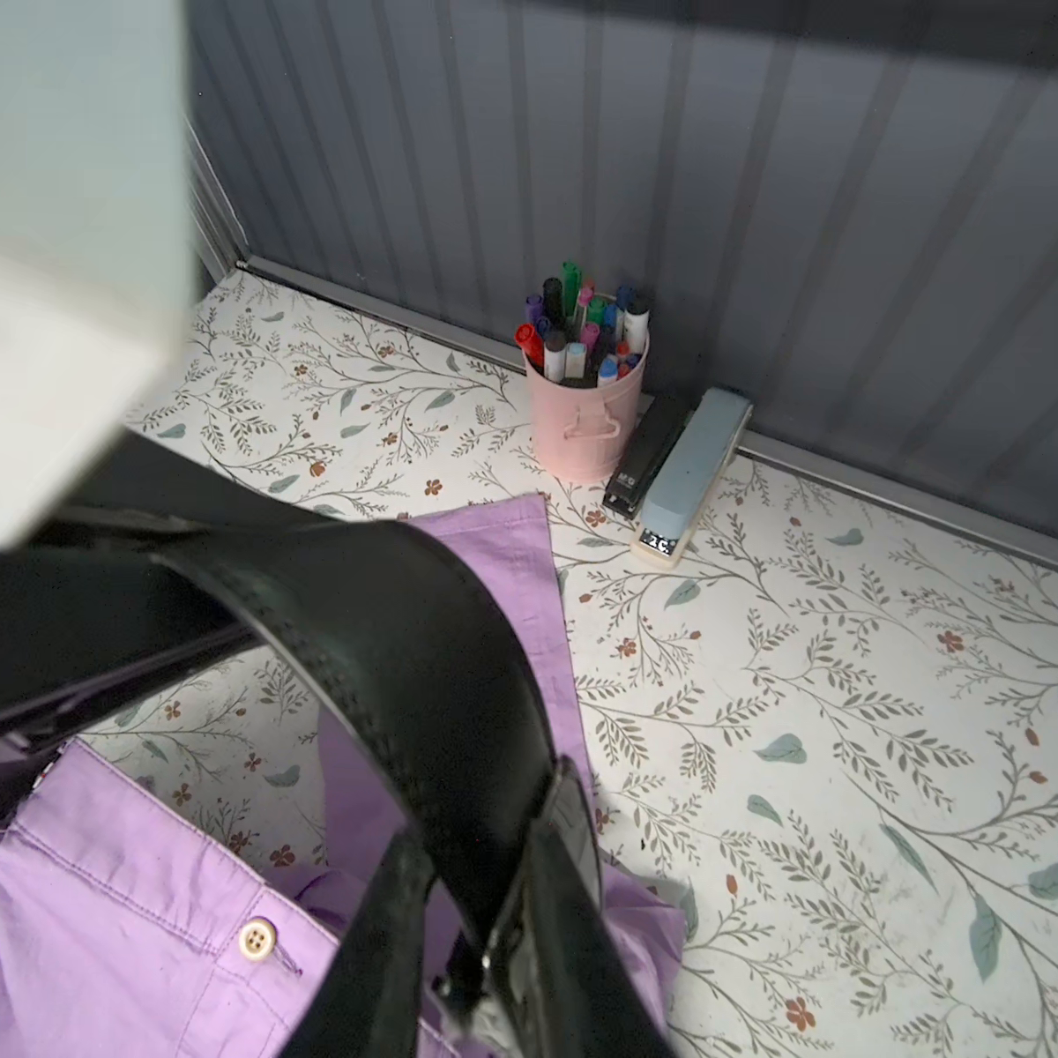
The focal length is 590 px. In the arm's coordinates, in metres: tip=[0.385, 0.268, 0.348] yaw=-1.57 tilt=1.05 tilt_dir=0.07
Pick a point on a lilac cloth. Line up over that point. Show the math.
Lilac cloth: at (98, 909)
Going straight down, the gripper lands at: (485, 857)
Gap right in the picture ≈ -0.182 m
Gap up in the picture ≈ -0.002 m
Picture right, in the arm's axes = (cos(yaw), sin(yaw)) = (cos(-1.57), sin(-1.57)) = (0.001, -1.000)
Picture up, in the arm's axes = (-sin(yaw), cos(yaw)) = (1.000, 0.001)
Move = gap right × picture right + gap up × picture up = -0.182 × (0.001, -1.000) + (-0.002) × (1.000, 0.001) = (-0.002, 0.182) m
New position = tip + move = (0.385, 0.268) + (-0.002, 0.182) = (0.383, 0.450) m
Distance to move = √((-0.002)² + 0.182²) = 0.182 m
Lined up to begin with (within 0.02 m)? 0.182 ≥ 0.02, so no
